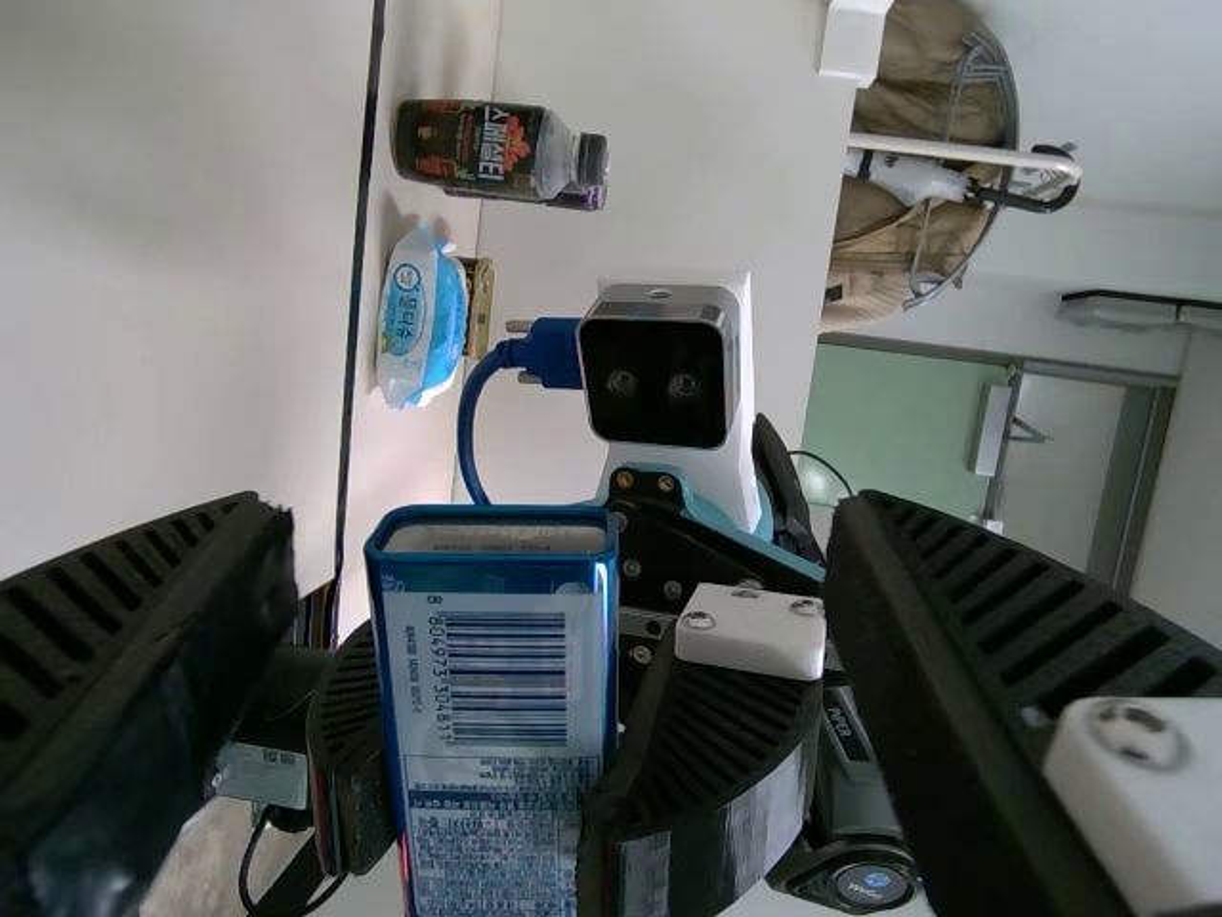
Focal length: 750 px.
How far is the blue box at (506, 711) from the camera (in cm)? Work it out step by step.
Actual size ≈ 3.7 cm
Endpoints: (384, 711), (613, 711)
Apparent size = 613 - 384 = 229 px
Distance from the camera = focal length * actual size / apparent size = 750 * 3.7 / 229 = 12.1 cm
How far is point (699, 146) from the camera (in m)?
0.800
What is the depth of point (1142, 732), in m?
0.063
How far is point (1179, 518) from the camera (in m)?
2.446
